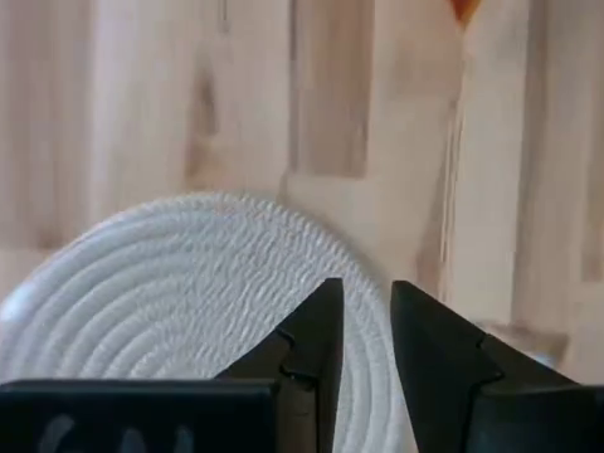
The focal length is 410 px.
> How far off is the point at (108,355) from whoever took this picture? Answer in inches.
The depth is 7.6 in.
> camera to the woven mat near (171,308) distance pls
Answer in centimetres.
About 19.5 cm.
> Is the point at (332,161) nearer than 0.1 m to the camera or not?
no
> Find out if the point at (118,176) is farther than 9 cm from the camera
yes
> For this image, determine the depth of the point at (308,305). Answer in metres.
It's roughly 0.088 m from the lens.
